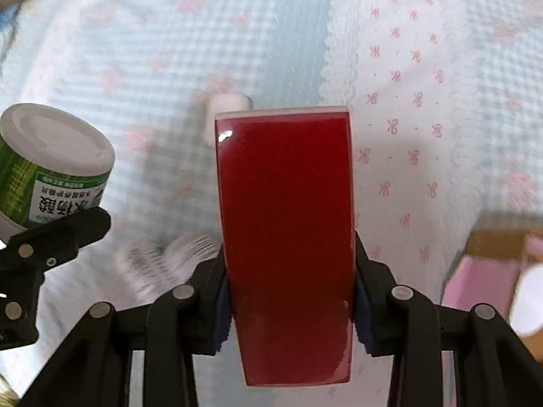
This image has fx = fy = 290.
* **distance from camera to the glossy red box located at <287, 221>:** 8.3cm
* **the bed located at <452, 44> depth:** 27.3cm
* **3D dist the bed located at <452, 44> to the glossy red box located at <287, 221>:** 31.1cm
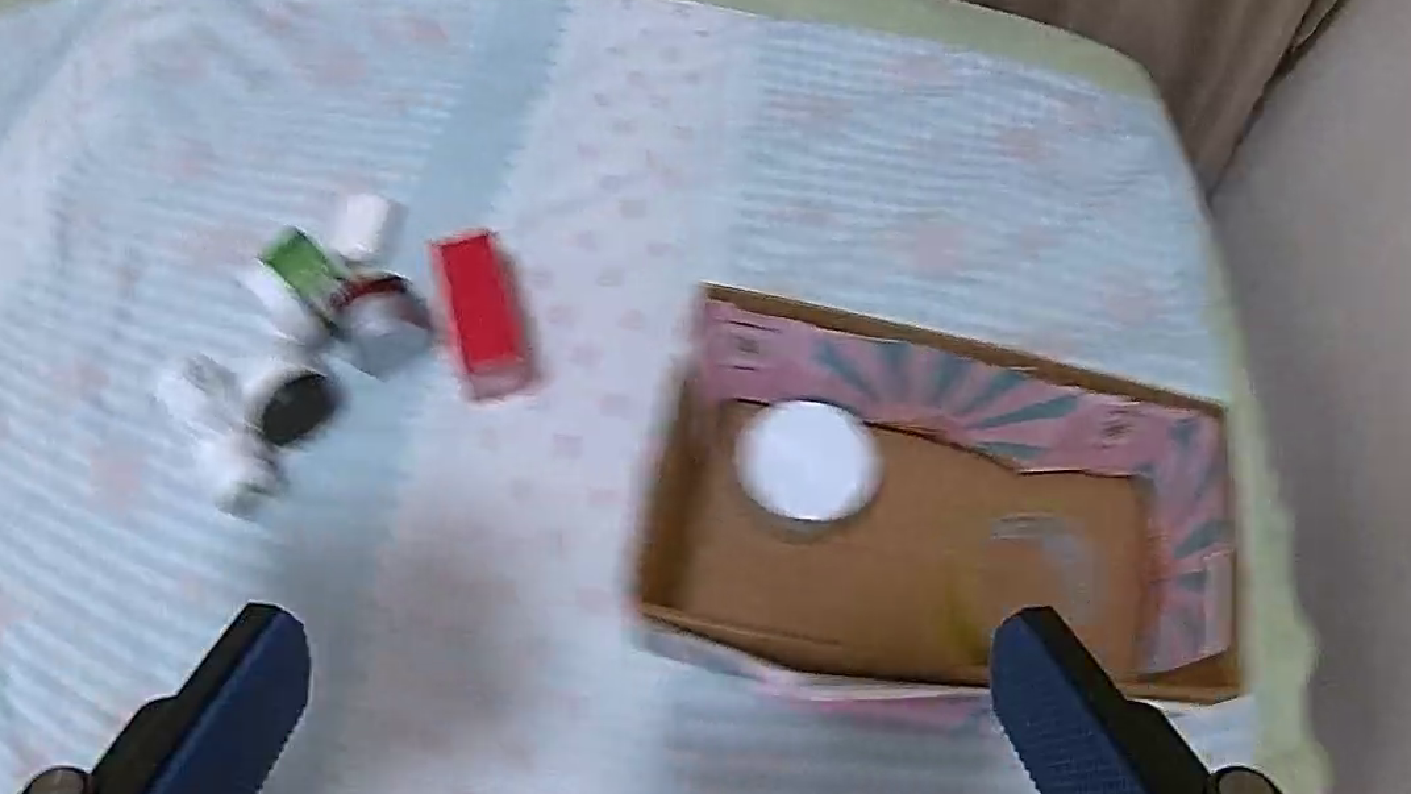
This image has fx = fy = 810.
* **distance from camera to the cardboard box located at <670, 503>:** 39.4cm
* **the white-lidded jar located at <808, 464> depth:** 41.7cm
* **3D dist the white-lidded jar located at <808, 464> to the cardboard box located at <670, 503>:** 7.8cm
